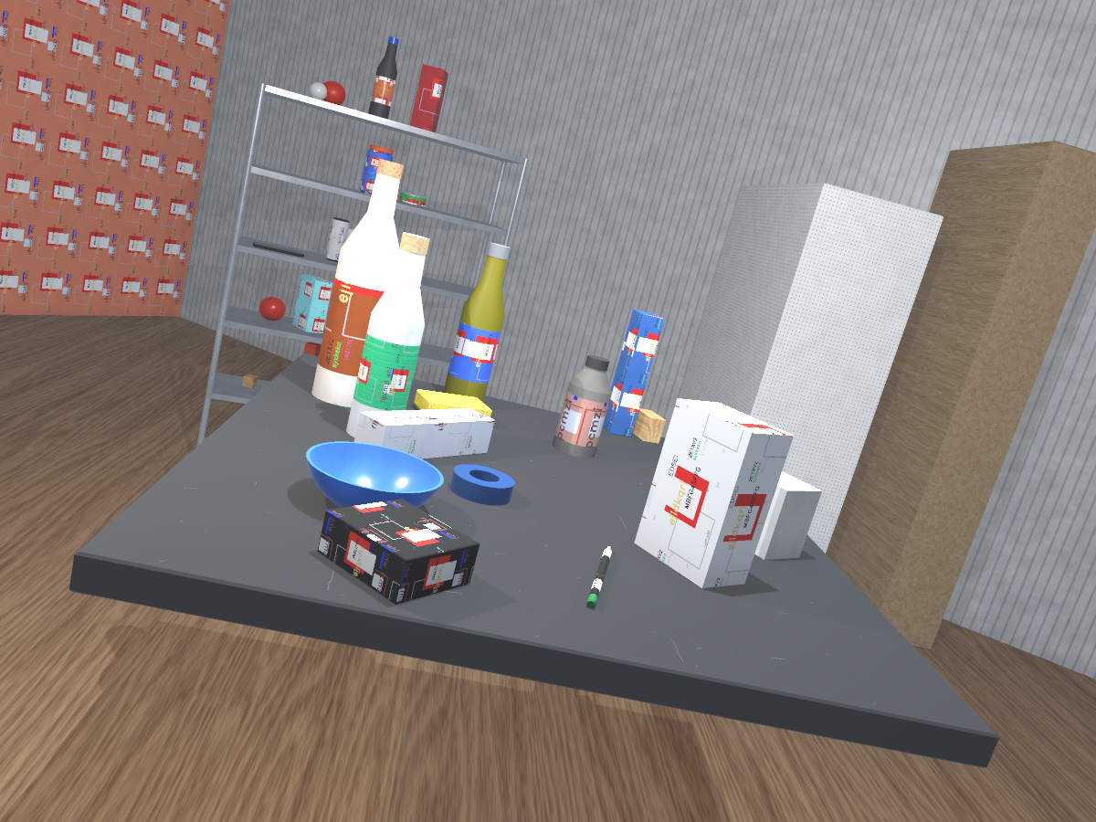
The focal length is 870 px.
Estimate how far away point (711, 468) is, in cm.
80.1
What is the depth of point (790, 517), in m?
0.93
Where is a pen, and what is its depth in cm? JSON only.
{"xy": [599, 578], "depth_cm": 74.3}
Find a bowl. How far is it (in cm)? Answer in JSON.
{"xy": [371, 474], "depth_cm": 82.9}
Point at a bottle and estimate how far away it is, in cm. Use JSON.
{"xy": [393, 337], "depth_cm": 94.3}
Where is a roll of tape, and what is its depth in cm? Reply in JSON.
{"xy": [481, 484], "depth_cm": 86.8}
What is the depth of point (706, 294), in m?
3.40
